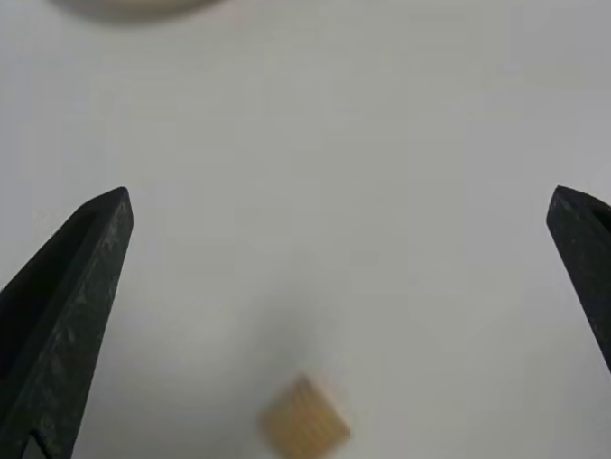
Straight-line distance, the point at (264,351) to the point at (568,122)? Give it in inches. 7.5 inches
Estimate depth: the point at (580,430). Give it in inches. 10.5 inches
Camera-wise, the point at (134,31) or the point at (568,122), which is closer? the point at (568,122)
What's the distance to the point at (68,98) from the camera position? Give it in inches. 13.8 inches
Compute the depth of the point at (264,351) in camera coordinates. Give it in inches. 11.9 inches
I want to know how far the point at (112,388) is from the camera. Give it in inches. 12.4 inches
